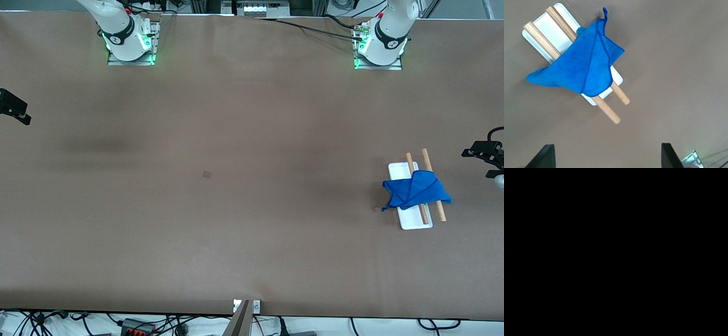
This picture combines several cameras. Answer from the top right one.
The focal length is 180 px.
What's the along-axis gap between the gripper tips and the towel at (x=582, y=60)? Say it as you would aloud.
Thirteen centimetres.
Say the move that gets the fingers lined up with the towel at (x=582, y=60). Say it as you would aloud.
Five centimetres left and eight centimetres up.
